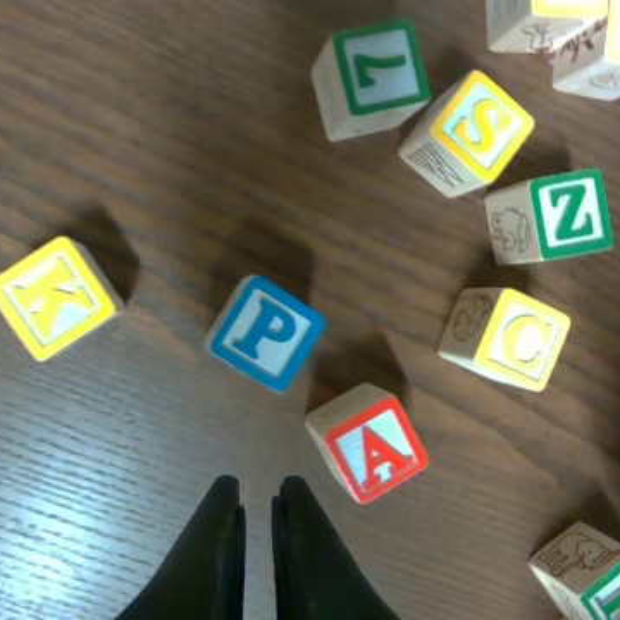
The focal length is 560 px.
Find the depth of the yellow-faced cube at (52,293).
17.8 cm.

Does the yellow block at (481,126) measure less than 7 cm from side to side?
Yep.

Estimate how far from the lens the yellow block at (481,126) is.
19.6 cm.

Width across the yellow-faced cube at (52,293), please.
3.2 cm.

